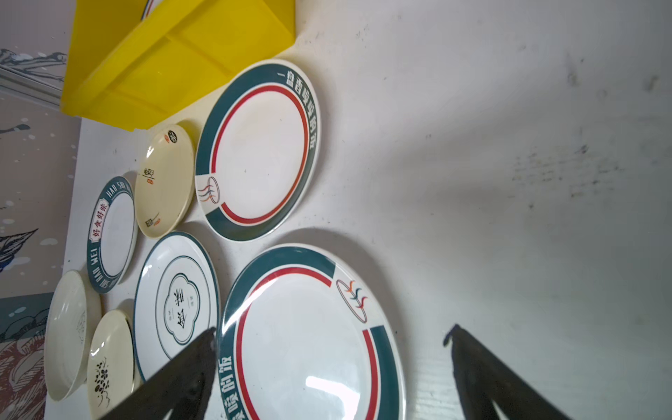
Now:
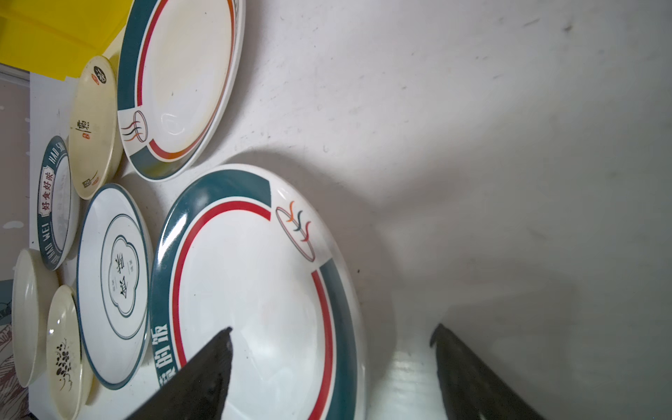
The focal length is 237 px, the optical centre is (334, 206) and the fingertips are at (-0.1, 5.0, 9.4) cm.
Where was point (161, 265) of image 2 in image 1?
[231, 309]
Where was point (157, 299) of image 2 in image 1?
[225, 334]
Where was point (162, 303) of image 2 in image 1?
[229, 339]
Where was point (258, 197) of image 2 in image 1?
[322, 269]
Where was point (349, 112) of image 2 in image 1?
[394, 218]
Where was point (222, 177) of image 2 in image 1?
[294, 251]
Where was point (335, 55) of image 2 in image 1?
[384, 178]
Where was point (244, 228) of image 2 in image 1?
[308, 290]
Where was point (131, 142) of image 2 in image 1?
[206, 203]
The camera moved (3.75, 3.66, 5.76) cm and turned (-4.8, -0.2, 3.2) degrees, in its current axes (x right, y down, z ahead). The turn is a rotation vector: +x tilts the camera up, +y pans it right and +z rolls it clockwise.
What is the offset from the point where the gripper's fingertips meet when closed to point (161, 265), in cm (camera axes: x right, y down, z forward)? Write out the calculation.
In image 1: (231, 309)
Lens distortion: small
Corrected for the turn = (231, 309) rotated by (4.8, 0.2, -3.2) degrees = (240, 291)
Disparity in x = 240 - 161 = 79 px
Pixels from centre = 240 - 334 = -94 px
Depth = (focal length × move right - pixels from centre × move ahead) / disparity = (237 × 3.75 - (-94) × 5.76) / 79 = (888.75 - (-541.44)) / 79 = 1430.19 / 79 = 18.1 cm
Right of the camera ≈ -13.4 cm
Down from the camera ≈ 4.3 cm
Offset = (right, down, depth) - fingertips = (-13.4, 4.3, 18.1) - (-0.1, 5.0, 9.4) = (-13.3, -0.7, 8.7) cm
Between the fingers? no
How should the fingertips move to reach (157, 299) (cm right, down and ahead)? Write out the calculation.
In image 1: (225, 334)
Lens distortion: small
Corrected for the turn = (225, 334) rotated by (4.8, 0.2, -3.2) degrees = (237, 315)
Disparity in x = 237 - 157 = 80 px
Pixels from centre = 237 - 334 = -97 px
Depth = (focal length × move right - pixels from centre × move ahead) / disparity = (237 × 3.75 - (-97) × 5.76) / 80 = (888.75 - (-558.72)) / 80 = 1447.47 / 80 = 18.1 cm
Right of the camera ≈ -13.6 cm
Down from the camera ≈ 6.7 cm
Offset = (right, down, depth) - fingertips = (-13.6, 6.7, 18.1) - (-0.1, 5.0, 9.4) = (-13.5, 1.7, 8.7) cm
Between the fingers? no
